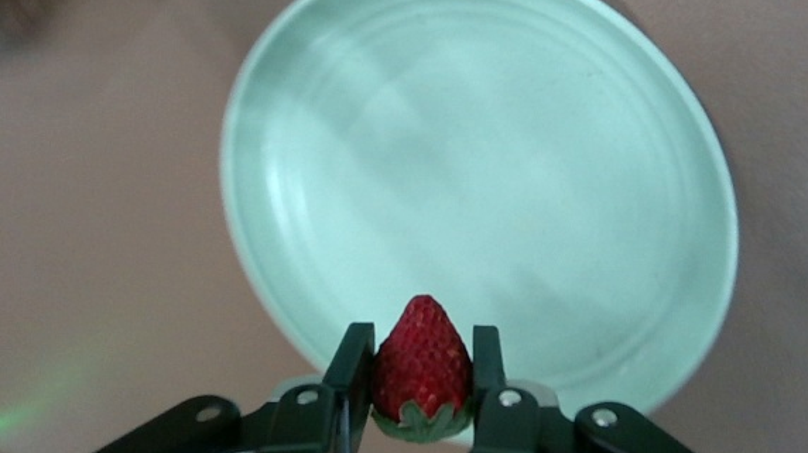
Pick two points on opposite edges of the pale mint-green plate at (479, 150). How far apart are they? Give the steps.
Real span ~ 19.5 cm
Edge pixels: (221, 130), (737, 223)
Span in the image = sqrt((737 - 221)**2 + (223 - 130)**2) = 524 px
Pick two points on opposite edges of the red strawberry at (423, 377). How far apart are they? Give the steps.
Real span ~ 3.9 cm
Edge pixels: (423, 295), (423, 442)
Span in the image = 442 - 295 = 147 px
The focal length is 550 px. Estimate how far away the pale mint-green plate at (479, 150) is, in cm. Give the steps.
Distance from the camera = focal length * real span / span in the image = 550 * 19.5 / 524 = 20.5 cm
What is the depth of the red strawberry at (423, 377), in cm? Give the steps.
Distance from the camera = focal length * real span / span in the image = 550 * 3.9 / 147 = 14.6 cm
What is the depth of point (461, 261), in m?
0.23
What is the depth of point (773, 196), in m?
0.19
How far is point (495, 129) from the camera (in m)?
0.21
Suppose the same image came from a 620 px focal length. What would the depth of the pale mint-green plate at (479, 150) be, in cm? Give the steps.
Distance from the camera = focal length * real span / span in the image = 620 * 19.5 / 524 = 23.1 cm
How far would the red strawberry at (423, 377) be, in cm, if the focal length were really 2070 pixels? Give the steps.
Distance from the camera = focal length * real span / span in the image = 2070 * 3.9 / 147 = 54.9 cm
